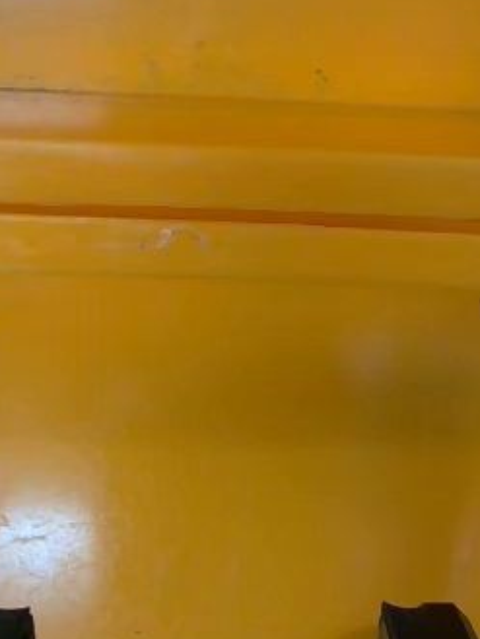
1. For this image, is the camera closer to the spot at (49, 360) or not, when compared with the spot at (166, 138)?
No
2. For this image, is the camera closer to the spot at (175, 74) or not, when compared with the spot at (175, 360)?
Yes
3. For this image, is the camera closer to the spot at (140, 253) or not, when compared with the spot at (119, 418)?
Yes
